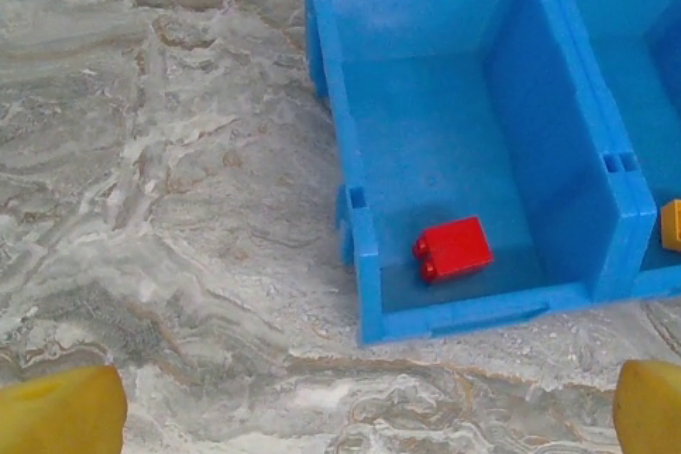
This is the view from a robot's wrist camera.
Between the red lego at [454, 248] and the blue tray at [547, 86], the distance is 0.120 m.
To fit around the red lego, the fingers should spread 0.044 m.
The red lego has a depth from the camera of 0.359 m.
